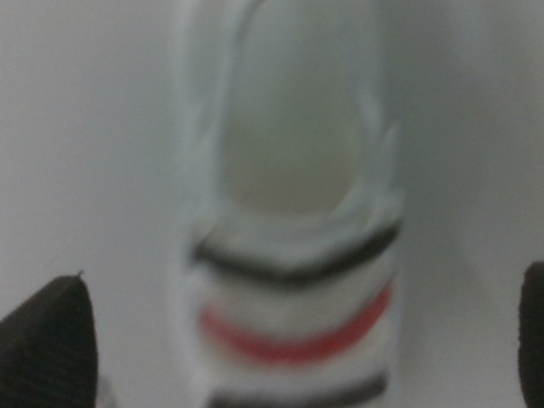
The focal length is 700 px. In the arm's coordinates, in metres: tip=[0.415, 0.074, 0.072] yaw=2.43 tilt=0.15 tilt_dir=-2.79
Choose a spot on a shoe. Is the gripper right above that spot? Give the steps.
Shoe: at (287, 279)
Where the gripper would land: (291, 210)
Offset right in the picture ≈ -0.002 m
Offset up in the picture ≈ -0.013 m
Picture right, in the arm's axes = (cos(yaw), sin(yaw)) = (cos(2.43), sin(2.43)) = (-0.757, 0.653)
Picture up, in the arm's axes = (-sin(yaw), cos(yaw)) = (-0.653, -0.757)
Move = offset right × picture right + offset up × picture up = -0.002 × (-0.757, 0.653) + (-0.013) × (-0.653, -0.757) = (0.010, 0.009) m
Target = tip + move = (0.415, 0.074) + (0.010, 0.009) = (0.425, 0.083) m
Distance to move = √(0.010² + 0.009²) = 0.013 m
Lined up (within 0.02 m)? 0.013 < 0.02, so yes
